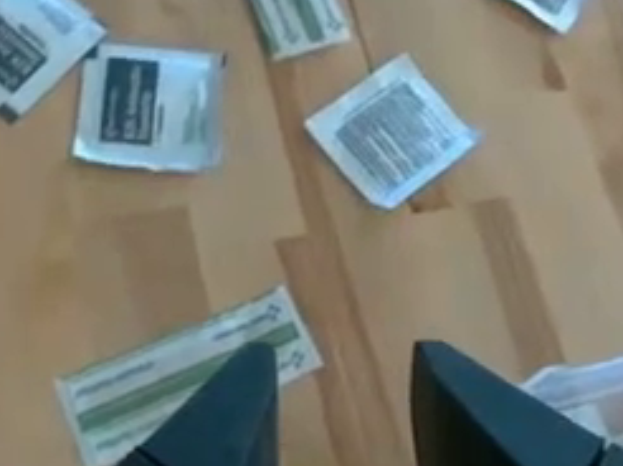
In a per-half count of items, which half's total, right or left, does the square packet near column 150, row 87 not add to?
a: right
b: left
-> a
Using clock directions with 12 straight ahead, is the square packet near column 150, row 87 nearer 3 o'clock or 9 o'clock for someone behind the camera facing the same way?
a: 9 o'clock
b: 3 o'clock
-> a
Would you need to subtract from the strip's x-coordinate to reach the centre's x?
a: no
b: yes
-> a
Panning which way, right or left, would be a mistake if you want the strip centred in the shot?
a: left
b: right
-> b
